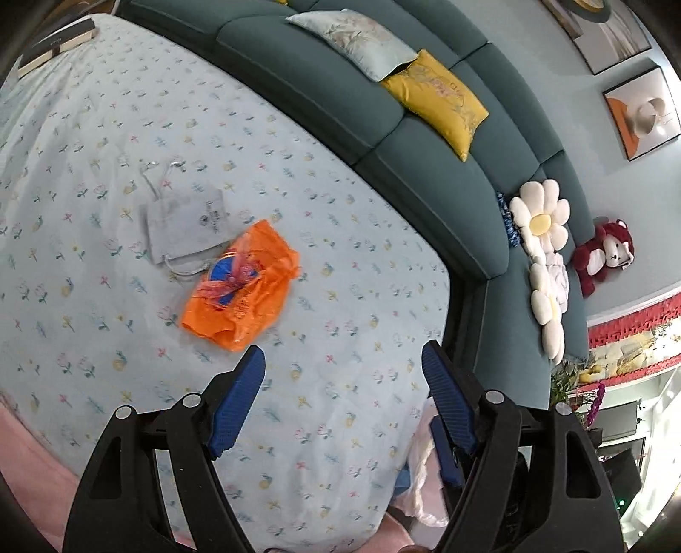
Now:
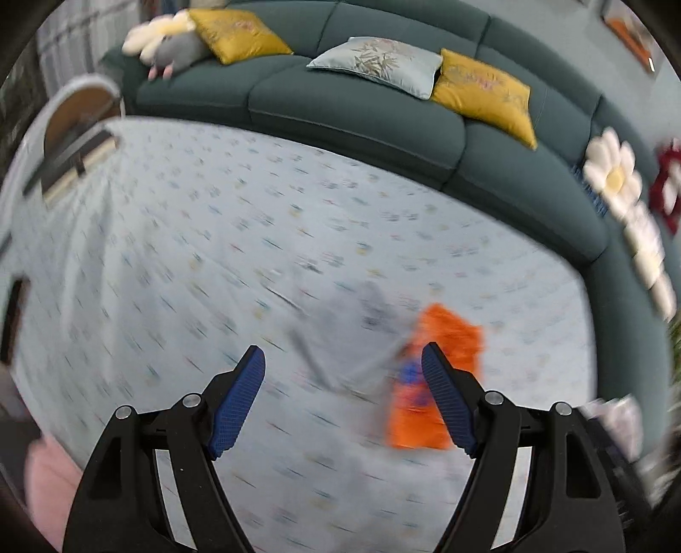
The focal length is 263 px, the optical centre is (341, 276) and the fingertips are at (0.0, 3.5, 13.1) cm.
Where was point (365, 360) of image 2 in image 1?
[188, 247]
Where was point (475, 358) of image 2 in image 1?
[289, 282]
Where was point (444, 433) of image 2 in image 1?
[232, 333]
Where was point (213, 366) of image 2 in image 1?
[81, 221]
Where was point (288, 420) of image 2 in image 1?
[113, 276]
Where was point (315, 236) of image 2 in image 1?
[196, 145]
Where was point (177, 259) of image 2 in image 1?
[91, 138]
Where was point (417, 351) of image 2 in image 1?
[235, 256]
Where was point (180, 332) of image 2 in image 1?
[69, 191]
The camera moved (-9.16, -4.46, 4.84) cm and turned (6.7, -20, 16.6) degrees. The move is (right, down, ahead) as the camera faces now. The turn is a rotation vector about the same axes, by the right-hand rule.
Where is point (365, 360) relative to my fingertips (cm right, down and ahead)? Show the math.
Same point in image 1: (188, 247)
Lens distortion: too large to triangulate
Depth ~ 24.0 cm
Right of the camera ~ 2.3 cm
Down from the camera ~ 7.9 cm
Offset = (right, down, depth) - fingertips = (2.3, 7.9, 24.0) - (0.0, 3.5, 13.1) = (2.3, 4.4, 10.9) cm
If I closed now, would that point be between the fingertips? no
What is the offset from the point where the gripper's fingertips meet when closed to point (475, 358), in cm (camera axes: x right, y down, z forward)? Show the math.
Same point in image 1: (289, 282)
Lens distortion: too large to triangulate
Depth ~ 23.6 cm
Right of the camera ~ 13.8 cm
Down from the camera ~ 8.5 cm
Offset = (right, down, depth) - fingertips = (13.8, 8.5, 23.6) - (0.0, 3.5, 13.1) = (13.8, 5.0, 10.5) cm
If I closed now, would that point be between the fingertips? no
